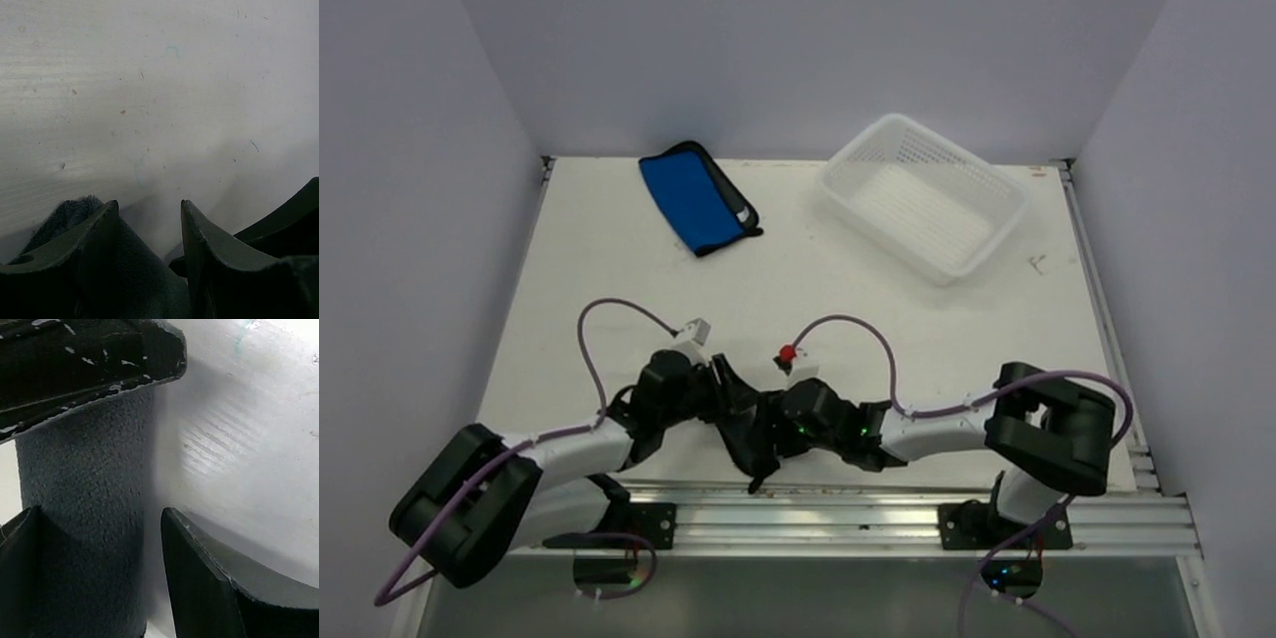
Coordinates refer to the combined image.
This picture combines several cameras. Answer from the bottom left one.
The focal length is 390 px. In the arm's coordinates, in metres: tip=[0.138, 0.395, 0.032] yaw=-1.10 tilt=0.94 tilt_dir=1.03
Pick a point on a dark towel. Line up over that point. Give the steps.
Dark towel: pixel (89, 494)
Going straight down, the gripper lands at: (101, 517)
Error right in the image ≈ 0.005 m, after correcting for the viewing angle (in raw pixels, the point is left of the landing spot)
Error up in the image ≈ 0.011 m
Image right, in the arm's axes = (cos(yaw), sin(yaw)) = (cos(-1.10), sin(-1.10)) = (0.454, -0.891)
Image up, in the arm's axes = (-sin(yaw), cos(yaw)) = (0.891, 0.454)
Move = error right · image right + error up · image up = 0.005 · (0.454, -0.891) + 0.011 · (0.891, 0.454) = (0.012, 0.001) m
Goal = tip + move = (0.138, 0.395) + (0.012, 0.001) = (0.150, 0.396) m
Length of the move = √(0.012² + 0.001²) = 0.012 m
Lined up before moving (within 0.02 m)? 0.012 < 0.02, so yes
